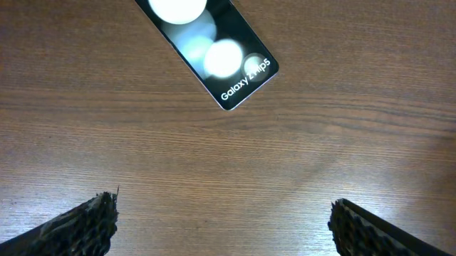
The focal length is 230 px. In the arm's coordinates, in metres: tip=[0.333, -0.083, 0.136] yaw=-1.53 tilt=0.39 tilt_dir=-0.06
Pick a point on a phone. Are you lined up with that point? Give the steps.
Phone: pixel (208, 32)
Going straight down, the gripper lands at: (221, 151)
Gap right in the picture ≈ -0.013 m
Gap up in the picture ≈ 0.118 m
Picture right, in the arm's axes = (cos(yaw), sin(yaw)) = (cos(-1.53), sin(-1.53)) = (0.041, -0.999)
Picture up, in the arm's axes = (-sin(yaw), cos(yaw)) = (0.999, 0.041)
Move = gap right × picture right + gap up × picture up = -0.013 × (0.041, -0.999) + 0.118 × (0.999, 0.041) = (0.117, 0.018) m
Target = tip + move = (0.333, -0.083) + (0.117, 0.018) = (0.450, -0.065) m
Length of the move = √(0.117² + 0.018²) = 0.118 m
Lined up (within 0.02 m)? 0.118 ≥ 0.02, so no
